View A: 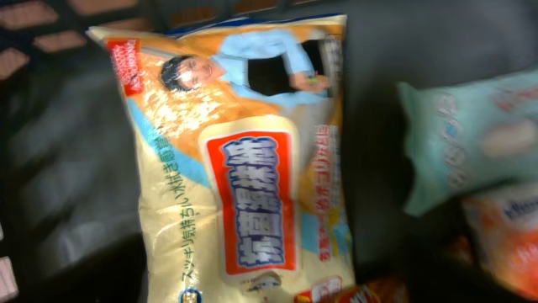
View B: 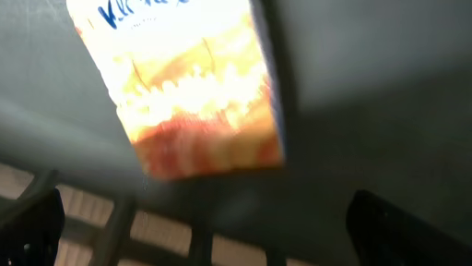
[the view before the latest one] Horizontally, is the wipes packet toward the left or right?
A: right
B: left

A

